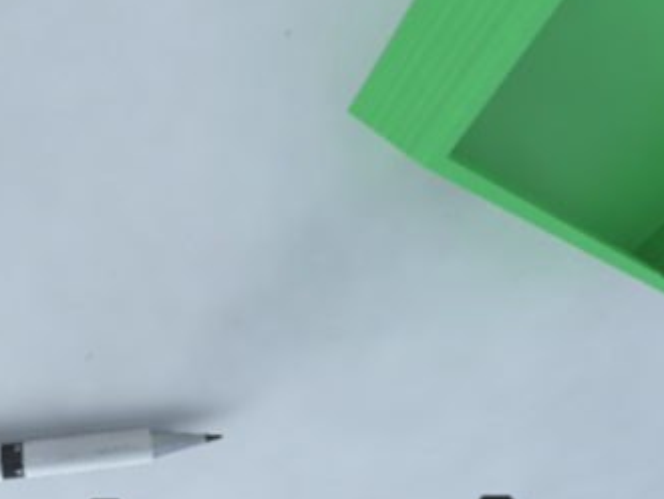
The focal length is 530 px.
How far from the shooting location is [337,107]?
0.453ft

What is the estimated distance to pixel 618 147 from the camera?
0.602 ft

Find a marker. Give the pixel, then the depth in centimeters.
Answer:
(33,457), 13.7 centimeters

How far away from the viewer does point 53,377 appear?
0.14m

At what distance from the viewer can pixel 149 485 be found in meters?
0.18

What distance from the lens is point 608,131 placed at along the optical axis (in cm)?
17.8

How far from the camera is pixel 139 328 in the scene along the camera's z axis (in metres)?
0.14

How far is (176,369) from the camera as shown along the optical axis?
0.16 meters

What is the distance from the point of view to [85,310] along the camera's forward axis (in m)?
0.13
